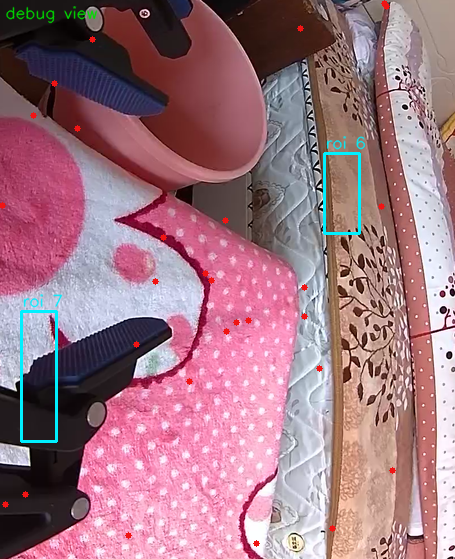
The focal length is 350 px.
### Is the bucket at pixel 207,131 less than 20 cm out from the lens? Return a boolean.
False

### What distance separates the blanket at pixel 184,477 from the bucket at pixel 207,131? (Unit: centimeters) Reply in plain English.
The distance from the blanket at pixel 184,477 to the bucket at pixel 207,131 is 36.6 cm.

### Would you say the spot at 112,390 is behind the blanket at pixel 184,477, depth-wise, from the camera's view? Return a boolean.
False

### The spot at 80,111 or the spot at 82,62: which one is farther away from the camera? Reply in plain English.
From the camera's viewpoint, the farther of the spot at 80,111 and the spot at 82,62 is the spot at 80,111.

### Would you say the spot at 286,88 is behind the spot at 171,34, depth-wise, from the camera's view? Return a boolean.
True

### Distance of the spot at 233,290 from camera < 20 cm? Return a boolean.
False

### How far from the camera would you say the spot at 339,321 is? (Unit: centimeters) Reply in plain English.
Looking through the camera, the spot at 339,321 is about 52.1 cm away.

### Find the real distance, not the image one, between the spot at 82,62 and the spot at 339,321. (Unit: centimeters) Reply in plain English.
The actual distance between the spot at 82,62 and the spot at 339,321 is close to 51.2 cm.

